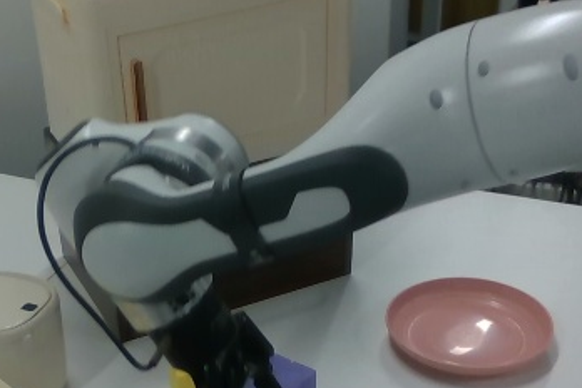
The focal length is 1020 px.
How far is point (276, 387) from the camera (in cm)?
100.3
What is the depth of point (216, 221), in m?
0.710
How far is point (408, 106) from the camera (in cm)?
66.1
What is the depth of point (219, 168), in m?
0.801
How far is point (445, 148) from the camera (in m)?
0.659
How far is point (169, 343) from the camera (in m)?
0.910
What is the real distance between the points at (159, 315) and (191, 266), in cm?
15.6
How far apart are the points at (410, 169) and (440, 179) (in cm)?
2.3
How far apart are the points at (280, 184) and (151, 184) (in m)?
0.110
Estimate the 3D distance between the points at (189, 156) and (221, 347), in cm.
20.0
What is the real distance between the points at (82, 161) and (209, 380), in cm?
22.9
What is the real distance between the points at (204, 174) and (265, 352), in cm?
27.9
